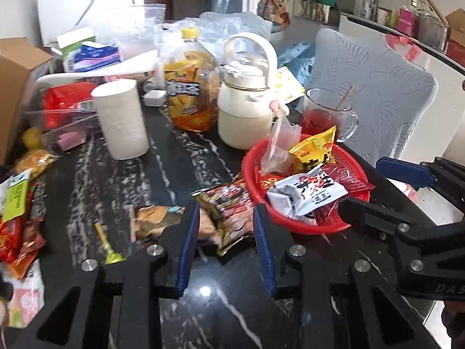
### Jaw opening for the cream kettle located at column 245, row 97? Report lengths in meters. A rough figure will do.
0.09

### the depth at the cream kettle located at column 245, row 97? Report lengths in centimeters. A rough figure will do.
32

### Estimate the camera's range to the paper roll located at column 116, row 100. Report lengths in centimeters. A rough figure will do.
30

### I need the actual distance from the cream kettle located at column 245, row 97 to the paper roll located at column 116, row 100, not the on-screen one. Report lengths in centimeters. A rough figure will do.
20

